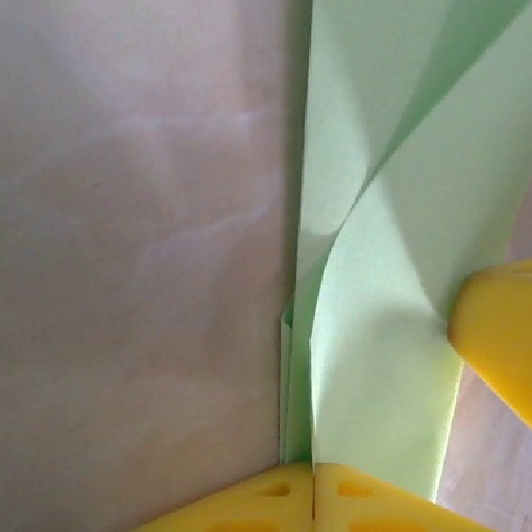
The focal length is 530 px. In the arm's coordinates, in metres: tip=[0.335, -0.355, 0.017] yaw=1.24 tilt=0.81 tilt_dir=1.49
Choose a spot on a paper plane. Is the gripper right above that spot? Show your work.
Paper plane: pixel (378, 305)
Where the gripper would land: (303, 484)
Gap right in the picture ≈ 0.015 m
Gap up in the picture ≈ 0.031 m
Picture right, in the arm's axes = (cos(yaw), sin(yaw)) = (cos(1.24), sin(1.24)) = (0.325, 0.946)
Picture up, in the arm's axes = (-sin(yaw), cos(yaw)) = (-0.946, 0.325)
Move = gap right × picture right + gap up × picture up = 0.015 × (0.325, 0.946) + 0.031 × (-0.946, 0.325) = (-0.024, 0.024) m
New position = tip + move = (0.335, -0.355) + (-0.024, 0.024) = (0.311, -0.331) m
Distance to move = √((-0.024)² + 0.024²) = 0.034 m
Lined up (within 0.02 m)? 0.034 ≥ 0.02, so no
